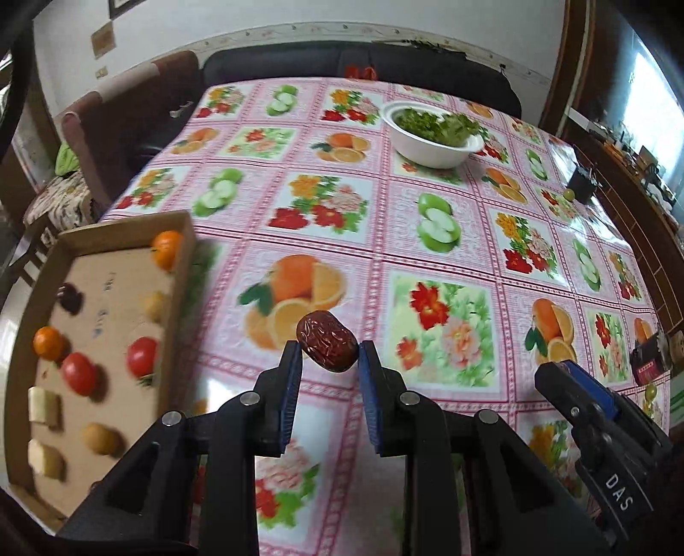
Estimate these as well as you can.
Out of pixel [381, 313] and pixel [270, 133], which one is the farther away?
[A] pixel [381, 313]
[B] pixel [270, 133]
[B]
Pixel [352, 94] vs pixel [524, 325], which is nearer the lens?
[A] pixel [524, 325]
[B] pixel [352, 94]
[A]
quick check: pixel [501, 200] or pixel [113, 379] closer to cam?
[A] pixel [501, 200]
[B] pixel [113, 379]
[B]
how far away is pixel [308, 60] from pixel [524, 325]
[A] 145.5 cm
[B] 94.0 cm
[A]
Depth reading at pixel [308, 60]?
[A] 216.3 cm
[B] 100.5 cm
[B]
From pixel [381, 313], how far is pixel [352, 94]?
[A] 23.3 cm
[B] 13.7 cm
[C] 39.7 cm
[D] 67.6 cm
[C]
